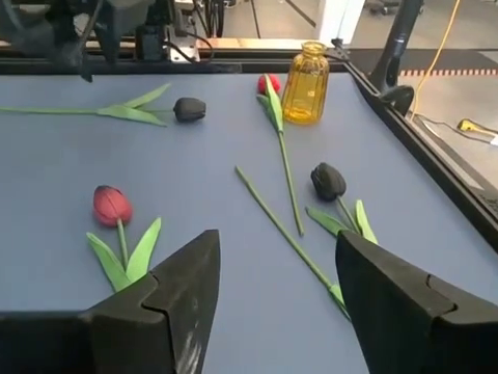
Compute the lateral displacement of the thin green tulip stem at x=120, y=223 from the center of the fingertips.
left by 0.14 m
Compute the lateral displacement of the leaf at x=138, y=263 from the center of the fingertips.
left by 0.11 m
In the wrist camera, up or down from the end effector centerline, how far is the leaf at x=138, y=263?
down by 0.11 m
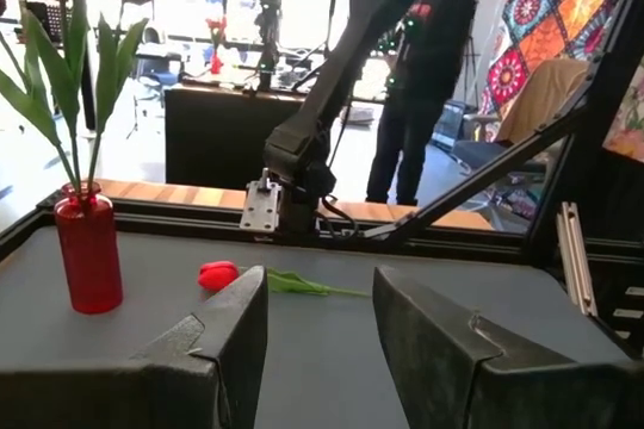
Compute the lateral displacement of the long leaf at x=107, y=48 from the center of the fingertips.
left by 0.15 m
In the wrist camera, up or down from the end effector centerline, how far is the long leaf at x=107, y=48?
up by 0.08 m
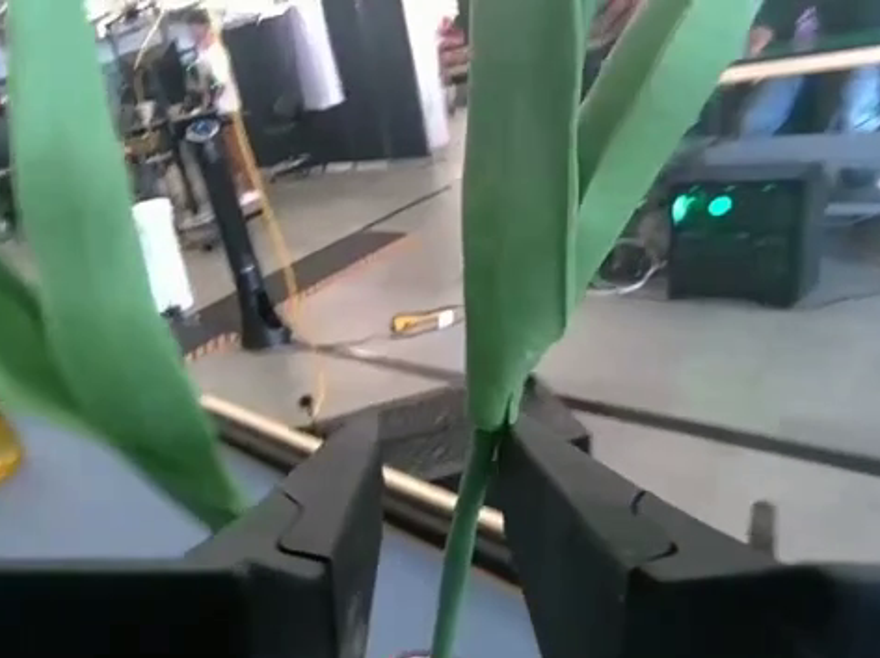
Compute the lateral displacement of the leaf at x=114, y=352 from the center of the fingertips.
left by 0.06 m
